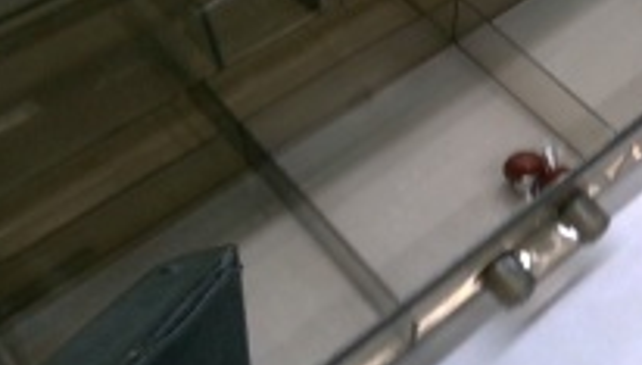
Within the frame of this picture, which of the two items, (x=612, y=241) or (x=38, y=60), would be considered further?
(x=612, y=241)

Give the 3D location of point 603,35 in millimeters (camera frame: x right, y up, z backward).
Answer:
(87, 46, -203)

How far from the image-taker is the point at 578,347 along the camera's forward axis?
0.495 ft

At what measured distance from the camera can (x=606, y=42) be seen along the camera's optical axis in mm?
201

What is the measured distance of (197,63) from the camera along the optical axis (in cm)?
15.2

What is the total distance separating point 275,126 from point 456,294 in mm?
69

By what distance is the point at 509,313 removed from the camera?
0.158 metres

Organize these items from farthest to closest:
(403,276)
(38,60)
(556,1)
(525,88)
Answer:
(556,1), (525,88), (403,276), (38,60)

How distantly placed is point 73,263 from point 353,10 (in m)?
0.099

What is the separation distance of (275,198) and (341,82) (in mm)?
38

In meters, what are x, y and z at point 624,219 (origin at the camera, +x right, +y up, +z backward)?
(0.080, -0.009, -0.169)

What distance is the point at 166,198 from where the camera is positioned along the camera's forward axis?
0.590 ft

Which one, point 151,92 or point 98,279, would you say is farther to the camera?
point 98,279

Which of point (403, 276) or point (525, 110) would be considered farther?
point (525, 110)

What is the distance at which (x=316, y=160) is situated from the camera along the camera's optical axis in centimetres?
18.6

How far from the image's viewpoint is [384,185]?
0.590 feet

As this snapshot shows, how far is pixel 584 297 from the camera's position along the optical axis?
158mm

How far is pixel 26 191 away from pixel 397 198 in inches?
3.65

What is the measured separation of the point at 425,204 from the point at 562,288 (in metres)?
0.041

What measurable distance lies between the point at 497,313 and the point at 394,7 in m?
0.093

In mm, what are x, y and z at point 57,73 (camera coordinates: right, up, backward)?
(-46, 19, -135)

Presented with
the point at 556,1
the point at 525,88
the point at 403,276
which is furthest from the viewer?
the point at 556,1

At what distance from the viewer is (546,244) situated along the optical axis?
0.149 meters
